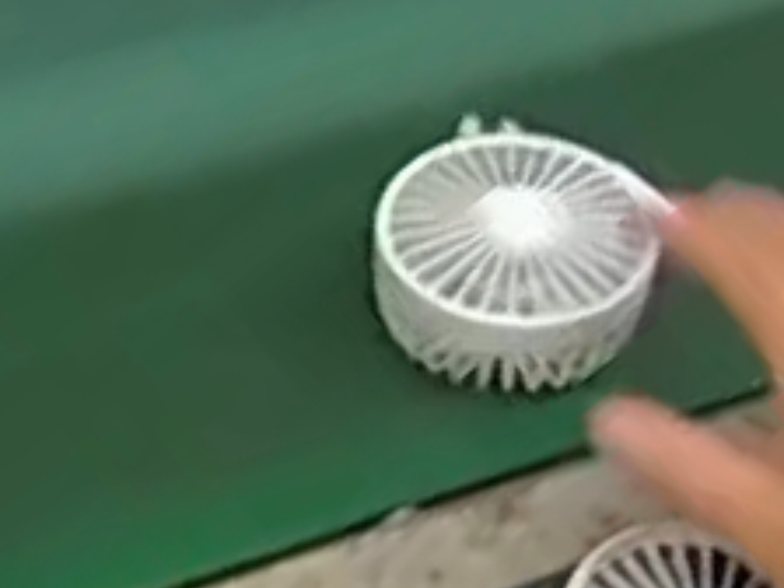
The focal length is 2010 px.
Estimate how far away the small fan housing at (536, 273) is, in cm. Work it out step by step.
Endpoints: (371, 256), (660, 256)
Physical size ≈ 9.5 cm
Apparent size = 660 - 371 = 289 px
Depth = focal length × physical size / apparent size = 2010 × 9.5 / 289 = 66.1 cm
